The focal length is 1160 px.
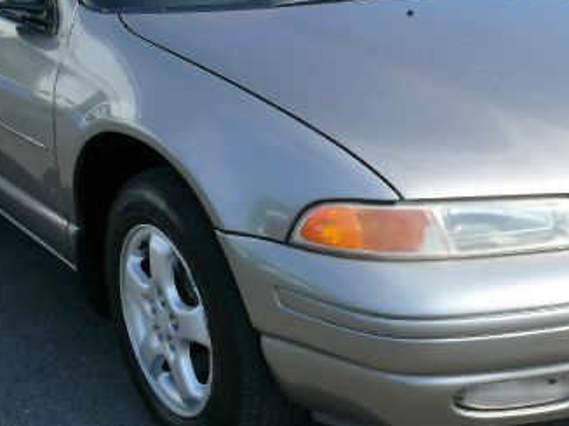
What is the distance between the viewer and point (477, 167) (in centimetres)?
239

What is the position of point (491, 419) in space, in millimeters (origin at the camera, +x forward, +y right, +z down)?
(2424, 435, 435)

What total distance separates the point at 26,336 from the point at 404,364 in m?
1.75

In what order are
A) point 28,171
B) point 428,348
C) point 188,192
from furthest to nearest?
1. point 28,171
2. point 188,192
3. point 428,348

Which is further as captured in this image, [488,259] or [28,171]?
[28,171]

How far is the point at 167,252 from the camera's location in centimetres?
286

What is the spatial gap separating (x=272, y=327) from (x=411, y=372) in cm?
33

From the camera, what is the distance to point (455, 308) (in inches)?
89.6

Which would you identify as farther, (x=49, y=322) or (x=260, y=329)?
(x=49, y=322)

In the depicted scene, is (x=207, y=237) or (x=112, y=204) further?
(x=112, y=204)

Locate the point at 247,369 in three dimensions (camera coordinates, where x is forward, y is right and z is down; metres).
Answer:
(2.60, -0.08, 0.35)

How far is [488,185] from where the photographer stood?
2363 millimetres

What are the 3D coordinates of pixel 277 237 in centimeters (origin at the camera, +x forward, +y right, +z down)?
(244, -1, 5)

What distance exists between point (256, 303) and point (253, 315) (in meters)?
0.03

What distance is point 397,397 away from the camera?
2.38 m

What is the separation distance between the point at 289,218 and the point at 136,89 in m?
0.66

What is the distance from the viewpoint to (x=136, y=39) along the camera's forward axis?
297 centimetres

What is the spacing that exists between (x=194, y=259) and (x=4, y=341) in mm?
1265

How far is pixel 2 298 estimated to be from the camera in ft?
13.2

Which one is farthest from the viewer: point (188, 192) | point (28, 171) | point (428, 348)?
point (28, 171)

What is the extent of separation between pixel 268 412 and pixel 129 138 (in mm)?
786

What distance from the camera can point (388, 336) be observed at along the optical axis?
2302mm

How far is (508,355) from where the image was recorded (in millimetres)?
2316
